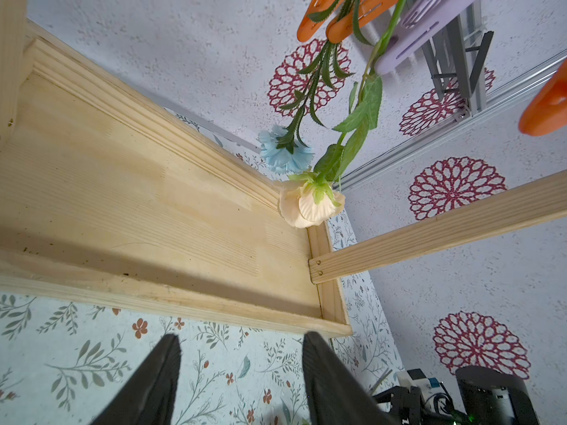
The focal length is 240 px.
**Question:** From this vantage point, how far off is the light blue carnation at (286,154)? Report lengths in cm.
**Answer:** 27 centimetres.

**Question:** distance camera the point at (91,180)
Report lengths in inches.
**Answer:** 9 inches.

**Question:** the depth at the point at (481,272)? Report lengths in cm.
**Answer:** 70 centimetres.

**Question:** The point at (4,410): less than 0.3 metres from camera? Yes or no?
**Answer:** Yes.

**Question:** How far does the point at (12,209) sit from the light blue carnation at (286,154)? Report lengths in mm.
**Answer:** 265 millimetres.

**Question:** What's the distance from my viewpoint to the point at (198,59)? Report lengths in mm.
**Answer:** 372 millimetres.

